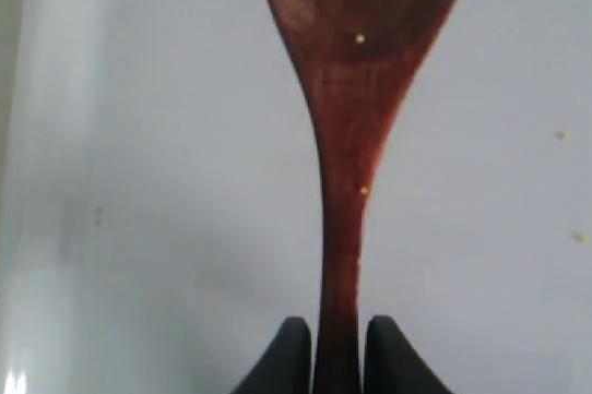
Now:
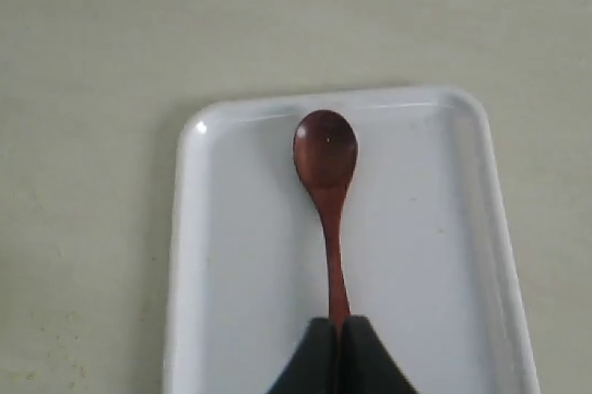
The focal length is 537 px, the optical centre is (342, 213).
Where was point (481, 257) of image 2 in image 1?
out of view
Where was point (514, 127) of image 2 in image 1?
out of view
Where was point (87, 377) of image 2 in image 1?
out of view
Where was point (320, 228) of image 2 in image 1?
[318, 167]
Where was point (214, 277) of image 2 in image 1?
[86, 243]
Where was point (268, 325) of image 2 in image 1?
[185, 363]
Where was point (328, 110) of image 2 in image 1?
out of view
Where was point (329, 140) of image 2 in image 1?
out of view
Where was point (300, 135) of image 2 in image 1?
out of view
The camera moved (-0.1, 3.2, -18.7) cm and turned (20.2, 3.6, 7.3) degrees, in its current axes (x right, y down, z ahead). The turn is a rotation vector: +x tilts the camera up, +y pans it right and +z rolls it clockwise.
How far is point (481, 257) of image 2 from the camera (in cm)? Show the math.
In image 1: out of view, so can't triangulate
Estimated depth ≈ 31.6 cm
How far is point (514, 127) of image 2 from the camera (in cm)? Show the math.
In image 1: out of view, so can't triangulate
Estimated depth ≈ 35.0 cm
